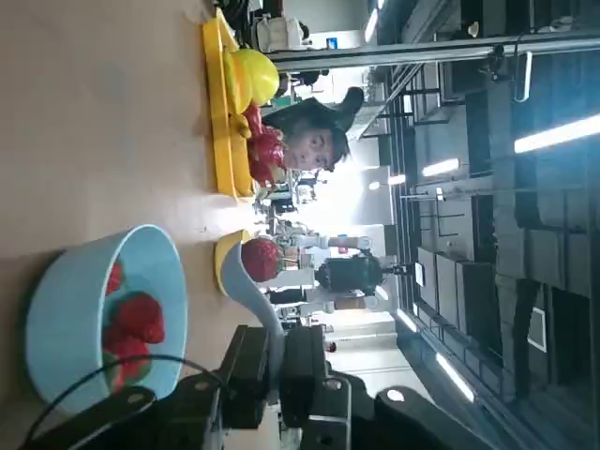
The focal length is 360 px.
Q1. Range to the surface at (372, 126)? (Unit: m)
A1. 7.22

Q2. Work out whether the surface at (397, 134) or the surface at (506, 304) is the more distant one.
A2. surface at (397, 134)

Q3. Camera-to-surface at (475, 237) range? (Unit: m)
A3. 5.90

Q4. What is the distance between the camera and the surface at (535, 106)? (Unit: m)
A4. 3.76

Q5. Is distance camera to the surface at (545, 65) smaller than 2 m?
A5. Nope

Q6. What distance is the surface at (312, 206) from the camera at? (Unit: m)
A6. 7.26

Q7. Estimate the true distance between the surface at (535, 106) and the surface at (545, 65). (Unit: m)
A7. 0.40

